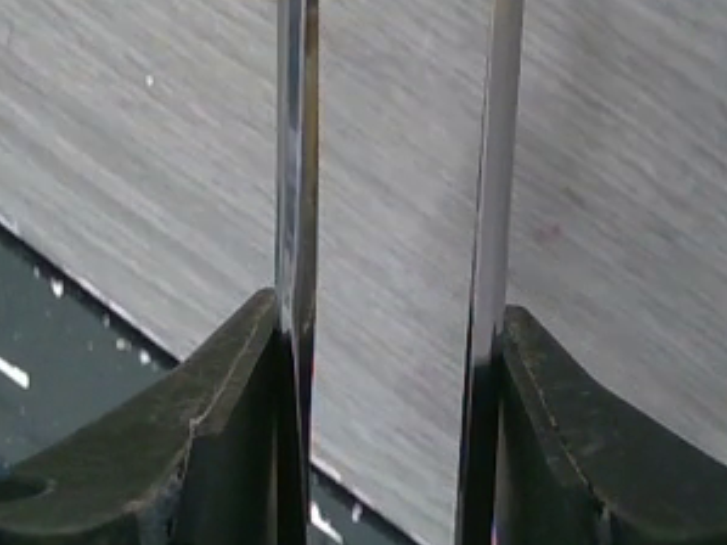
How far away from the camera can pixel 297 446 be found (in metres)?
0.138

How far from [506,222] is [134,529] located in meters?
0.161

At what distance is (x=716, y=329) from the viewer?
21.1 centimetres

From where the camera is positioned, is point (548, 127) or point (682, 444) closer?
point (682, 444)

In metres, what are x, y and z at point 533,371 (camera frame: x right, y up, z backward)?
(0.020, -0.011, -0.112)

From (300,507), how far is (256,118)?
0.120m

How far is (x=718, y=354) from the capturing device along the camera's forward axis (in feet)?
0.696

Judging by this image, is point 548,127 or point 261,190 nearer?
point 548,127

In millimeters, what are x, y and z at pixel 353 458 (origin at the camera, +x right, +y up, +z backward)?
(-2, -47, -244)

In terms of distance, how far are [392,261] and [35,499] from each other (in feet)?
0.531

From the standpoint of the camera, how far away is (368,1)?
0.220 m

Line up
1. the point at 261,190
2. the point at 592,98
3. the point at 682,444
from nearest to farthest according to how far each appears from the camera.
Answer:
the point at 682,444, the point at 592,98, the point at 261,190

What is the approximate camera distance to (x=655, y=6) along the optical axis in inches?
7.91

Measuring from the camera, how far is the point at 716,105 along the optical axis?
0.201 meters

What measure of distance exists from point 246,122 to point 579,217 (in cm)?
8.4

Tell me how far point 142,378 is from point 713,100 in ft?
0.525

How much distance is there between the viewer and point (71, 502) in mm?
74

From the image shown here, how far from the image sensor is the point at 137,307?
0.835 feet

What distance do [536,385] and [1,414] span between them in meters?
0.207

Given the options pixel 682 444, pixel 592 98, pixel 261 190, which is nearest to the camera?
pixel 682 444

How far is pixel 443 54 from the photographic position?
217mm

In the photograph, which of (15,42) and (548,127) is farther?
(15,42)

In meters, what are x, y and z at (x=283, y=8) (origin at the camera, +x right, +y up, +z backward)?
(-0.018, 0.059, -0.211)
